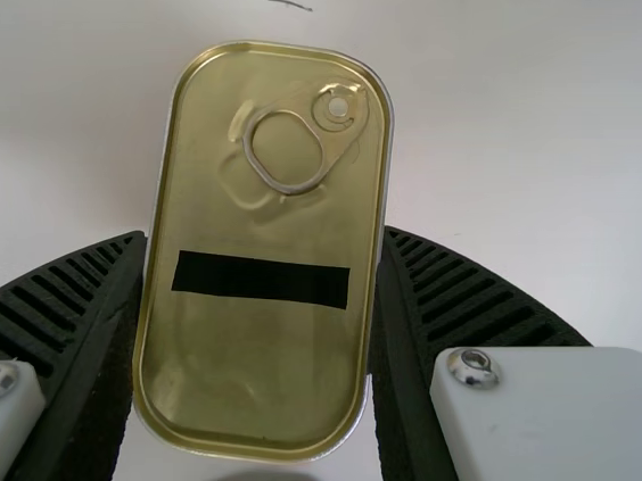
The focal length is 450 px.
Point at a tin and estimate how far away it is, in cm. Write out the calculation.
Position in the image: (256, 366)
Edge pixels: (239, 458), (287, 45)
Size in pixels = sqrt((287 - 239)^2 + (458 - 45)^2) = 416 px
Physical size ≈ 10.5 cm
Depth = focal length * physical size / size in pixels = 450 * 10.5 / 416 = 11.4 cm
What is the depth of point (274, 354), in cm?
11.1
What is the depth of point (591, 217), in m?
0.26
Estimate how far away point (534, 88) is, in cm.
25.0
